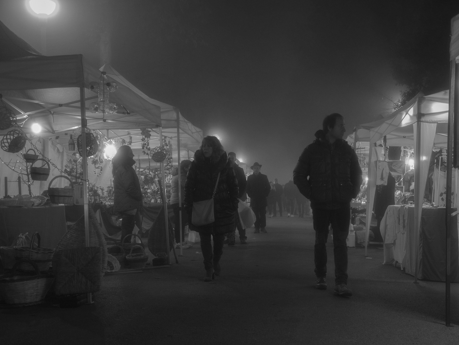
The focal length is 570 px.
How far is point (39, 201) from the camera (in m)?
6.600
